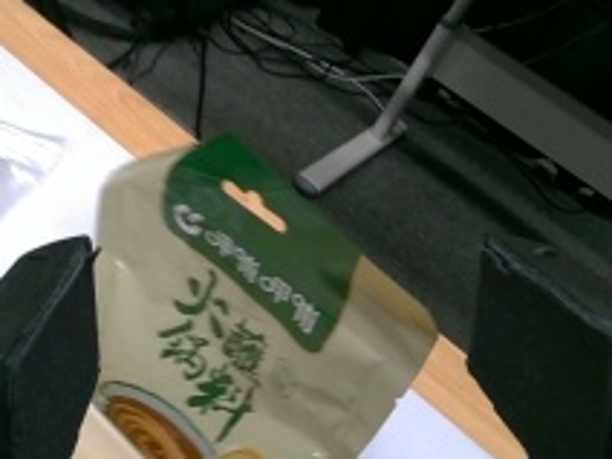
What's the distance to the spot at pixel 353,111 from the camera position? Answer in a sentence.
The distance between the camera and the spot at pixel 353,111 comes out to 1871 mm.
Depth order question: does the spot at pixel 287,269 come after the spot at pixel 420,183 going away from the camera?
No.
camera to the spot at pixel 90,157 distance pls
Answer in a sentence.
The distance from the camera to the spot at pixel 90,157 is 401 mm.
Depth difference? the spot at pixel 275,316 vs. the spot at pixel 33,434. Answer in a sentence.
With the spot at pixel 33,434 set to zero depth, the spot at pixel 275,316 sits at 133 mm.
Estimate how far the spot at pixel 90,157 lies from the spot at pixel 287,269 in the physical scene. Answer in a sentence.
In the real scene, the spot at pixel 287,269 and the spot at pixel 90,157 are separated by 258 mm, point to point.
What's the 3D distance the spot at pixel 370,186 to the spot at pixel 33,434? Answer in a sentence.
From the spot at pixel 370,186 to the spot at pixel 33,434 it is 1614 mm.
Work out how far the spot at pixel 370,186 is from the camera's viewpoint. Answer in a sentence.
The image puts the spot at pixel 370,186 at a depth of 1664 mm.
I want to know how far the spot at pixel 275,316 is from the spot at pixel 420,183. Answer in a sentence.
The Euclidean distance from the spot at pixel 275,316 to the spot at pixel 420,183 measures 1606 mm.
